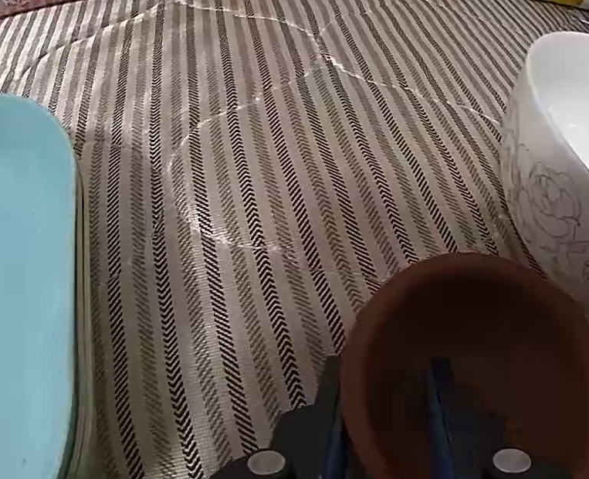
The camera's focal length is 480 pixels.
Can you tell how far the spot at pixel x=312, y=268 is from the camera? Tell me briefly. Somewhere near 14.8 centimeters.
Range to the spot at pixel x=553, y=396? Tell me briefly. Close to 10.7 centimeters.
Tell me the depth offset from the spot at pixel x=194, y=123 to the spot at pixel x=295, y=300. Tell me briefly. My estimate is -3.9 centimeters.
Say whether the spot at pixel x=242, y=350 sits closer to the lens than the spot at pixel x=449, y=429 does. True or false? False
